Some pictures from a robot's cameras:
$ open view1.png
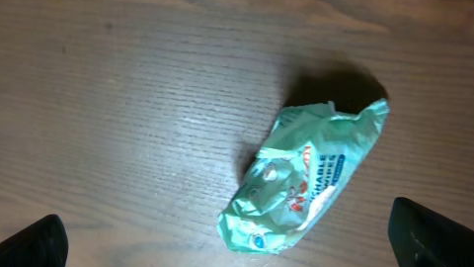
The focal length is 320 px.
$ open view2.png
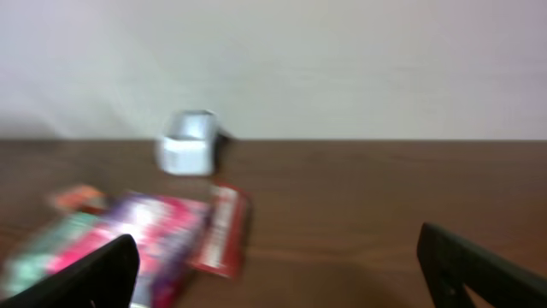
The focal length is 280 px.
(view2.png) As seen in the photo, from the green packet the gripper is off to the right.
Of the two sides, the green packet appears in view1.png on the right.
